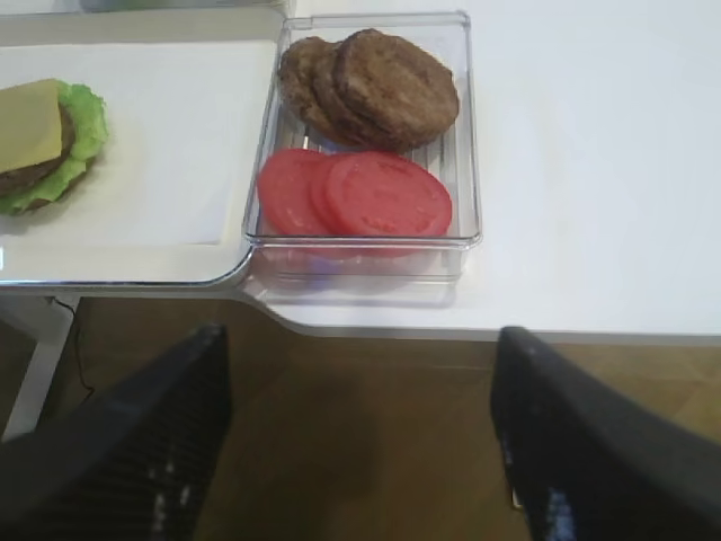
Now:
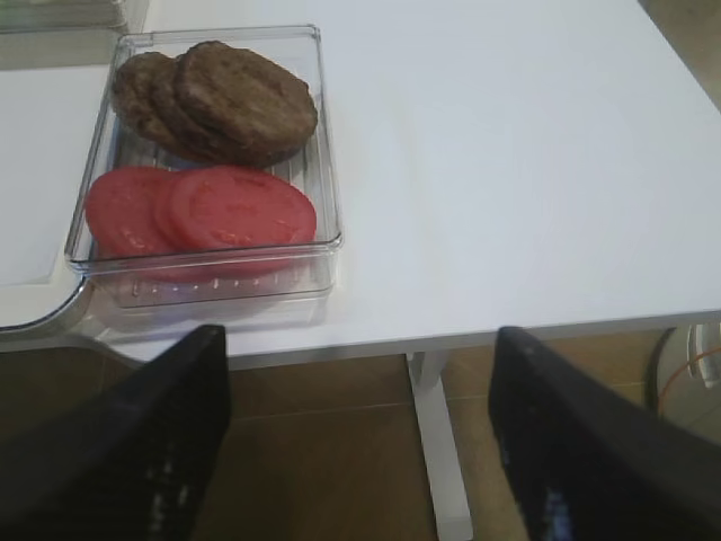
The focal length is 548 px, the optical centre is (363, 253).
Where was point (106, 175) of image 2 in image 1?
[273, 157]
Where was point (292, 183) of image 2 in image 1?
[429, 168]
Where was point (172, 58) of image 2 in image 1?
[330, 43]
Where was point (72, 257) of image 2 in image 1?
[246, 230]
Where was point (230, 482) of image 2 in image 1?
[326, 416]
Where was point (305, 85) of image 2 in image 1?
[450, 72]
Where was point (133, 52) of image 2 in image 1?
[295, 36]
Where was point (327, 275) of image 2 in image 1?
[458, 262]
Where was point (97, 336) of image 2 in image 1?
[257, 295]
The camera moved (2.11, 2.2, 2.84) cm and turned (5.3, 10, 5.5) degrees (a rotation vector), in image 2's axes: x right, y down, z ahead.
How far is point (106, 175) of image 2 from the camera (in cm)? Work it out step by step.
Same point in image 1: (273, 157)
Lens distortion: small
With the camera's turn undone = (273, 157) rotated by (-5.3, -10, -5.5) degrees = (166, 219)
Shift in x = 166 - 106 = 60 px
Pixels from centre = 166 - 363 = -197 px
Depth = (focal length * move right - pixels from centre * move ahead) / shift = (548 * 2.11 - (-197) * 2.84) / 60 = (1156.28 - (-559.48)) / 60 = 1715.76 / 60 = 28.6 cm
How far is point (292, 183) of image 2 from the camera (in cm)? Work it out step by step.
Same point in image 1: (429, 168)
Lens distortion: small
With the camera's turn undone = (429, 168) rotated by (-5.3, -10, -5.5) degrees = (327, 218)
Shift in x = 327 - 292 = 35 px
Pixels from centre = 327 - 363 = -36 px
Depth = (focal length * move right - pixels from centre * move ahead) / shift = (548 * 2.11 - (-36) * 2.84) / 35 = (1156.28 - (-102.24)) / 35 = 1258.52 / 35 = 36.0 cm
